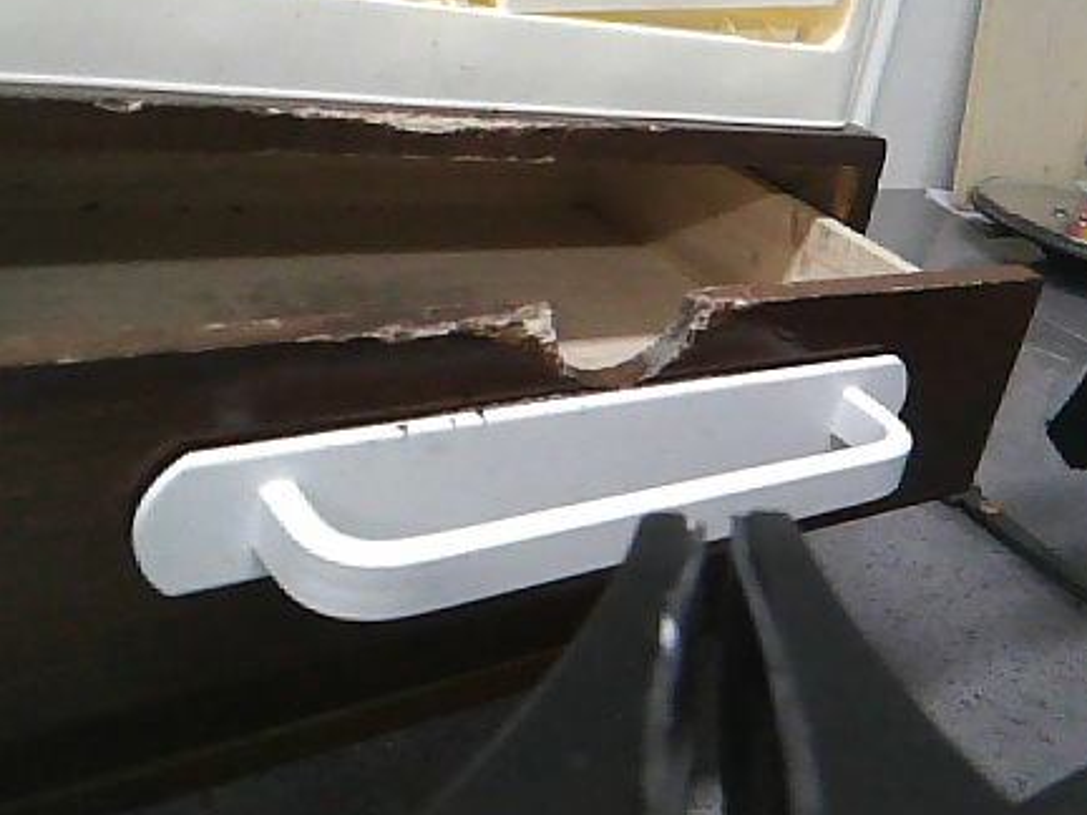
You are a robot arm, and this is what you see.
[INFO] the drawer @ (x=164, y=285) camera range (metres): 0.397
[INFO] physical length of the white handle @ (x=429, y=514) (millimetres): 181
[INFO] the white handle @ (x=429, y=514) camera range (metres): 0.267
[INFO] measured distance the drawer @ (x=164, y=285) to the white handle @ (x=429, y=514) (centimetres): 17.9
